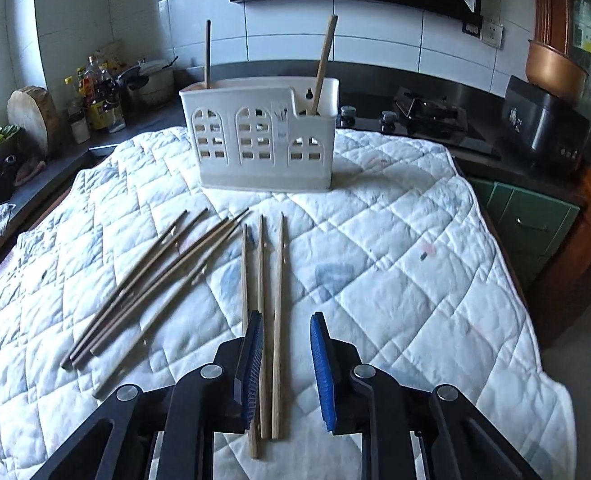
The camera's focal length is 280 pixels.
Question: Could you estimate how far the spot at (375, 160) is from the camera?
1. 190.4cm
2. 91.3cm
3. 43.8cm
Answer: 3

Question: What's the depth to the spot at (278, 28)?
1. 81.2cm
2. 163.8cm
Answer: 1

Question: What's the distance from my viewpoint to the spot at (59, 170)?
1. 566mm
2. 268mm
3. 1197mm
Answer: 1

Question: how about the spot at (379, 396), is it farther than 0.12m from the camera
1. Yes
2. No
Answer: 2

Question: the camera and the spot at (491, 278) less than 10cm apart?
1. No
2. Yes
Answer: 1

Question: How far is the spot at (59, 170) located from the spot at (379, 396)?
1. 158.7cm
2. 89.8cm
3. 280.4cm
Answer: 2

